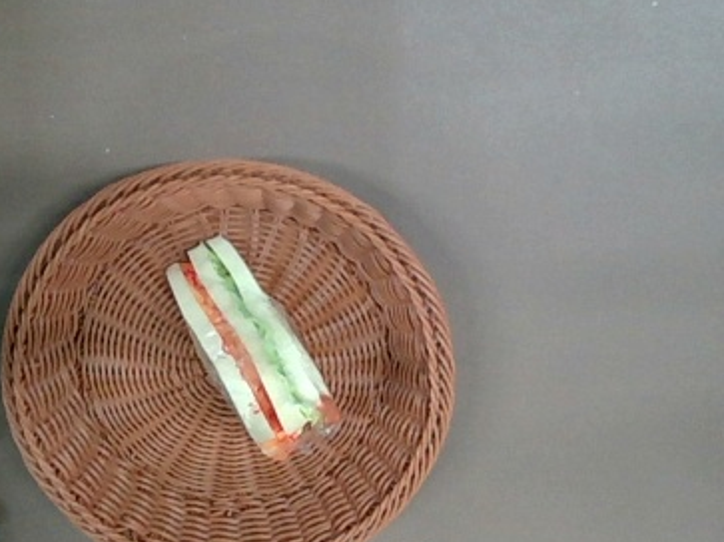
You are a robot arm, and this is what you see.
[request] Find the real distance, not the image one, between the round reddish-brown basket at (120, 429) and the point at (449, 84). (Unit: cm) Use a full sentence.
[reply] In the real scene, the round reddish-brown basket at (120, 429) and the point at (449, 84) are separated by 32.9 cm, point to point.
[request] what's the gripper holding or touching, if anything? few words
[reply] can't tell, no gripper in view
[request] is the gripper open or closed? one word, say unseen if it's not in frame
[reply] unseen
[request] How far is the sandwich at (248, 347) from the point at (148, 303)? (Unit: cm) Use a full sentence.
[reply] The Euclidean distance from the sandwich at (248, 347) to the point at (148, 303) measures 10.8 cm.
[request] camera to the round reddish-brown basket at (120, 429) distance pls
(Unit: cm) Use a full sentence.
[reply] From the lens, the round reddish-brown basket at (120, 429) is about 53.8 cm away.
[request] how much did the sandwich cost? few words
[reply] can't tell from the photo
